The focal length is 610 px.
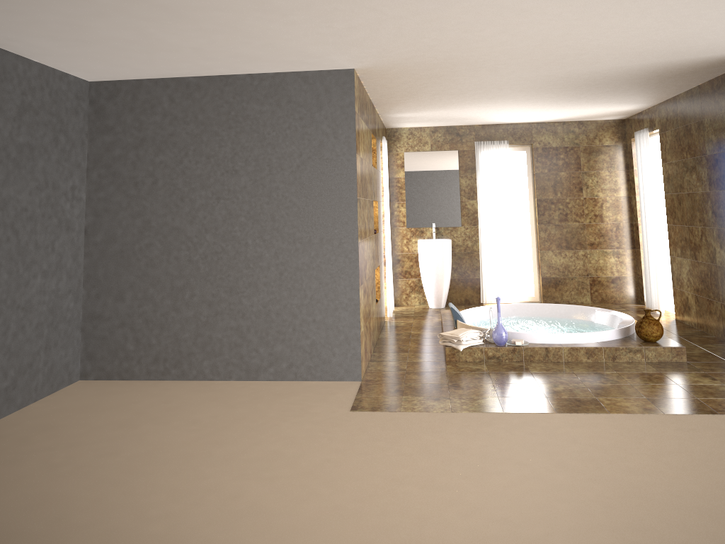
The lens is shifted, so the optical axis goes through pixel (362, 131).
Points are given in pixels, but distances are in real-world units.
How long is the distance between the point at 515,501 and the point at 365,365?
7.98 feet

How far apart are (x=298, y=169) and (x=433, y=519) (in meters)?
2.89

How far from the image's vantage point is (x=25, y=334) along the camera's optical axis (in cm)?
437

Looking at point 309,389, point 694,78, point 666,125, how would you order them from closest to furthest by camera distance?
point 309,389 → point 694,78 → point 666,125

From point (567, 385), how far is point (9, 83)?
4.58 metres

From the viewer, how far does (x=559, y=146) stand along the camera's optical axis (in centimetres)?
858

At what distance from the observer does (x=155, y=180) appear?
517cm

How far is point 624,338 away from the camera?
552cm

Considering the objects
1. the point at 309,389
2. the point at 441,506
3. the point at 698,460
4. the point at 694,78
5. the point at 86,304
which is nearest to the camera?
the point at 441,506

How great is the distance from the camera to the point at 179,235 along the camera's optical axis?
5.09 metres

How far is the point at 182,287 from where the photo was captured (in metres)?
5.03

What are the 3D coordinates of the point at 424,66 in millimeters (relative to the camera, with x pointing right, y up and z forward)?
(517, 536, 5110)

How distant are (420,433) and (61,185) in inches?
130

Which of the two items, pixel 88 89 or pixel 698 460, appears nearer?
pixel 698 460

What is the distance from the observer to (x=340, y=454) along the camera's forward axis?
3.36 m

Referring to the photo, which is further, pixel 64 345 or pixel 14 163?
pixel 64 345

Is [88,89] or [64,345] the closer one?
[64,345]

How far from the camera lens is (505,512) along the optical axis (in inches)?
105

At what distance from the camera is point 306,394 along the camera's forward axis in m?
4.48

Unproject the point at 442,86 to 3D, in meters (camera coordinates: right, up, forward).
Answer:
(0.77, 0.44, 5.93)

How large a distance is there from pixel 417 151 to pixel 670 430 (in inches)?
216

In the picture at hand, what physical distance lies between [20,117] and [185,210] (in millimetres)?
1430

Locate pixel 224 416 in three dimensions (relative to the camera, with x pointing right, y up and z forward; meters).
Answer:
(-0.92, -1.88, 4.05)
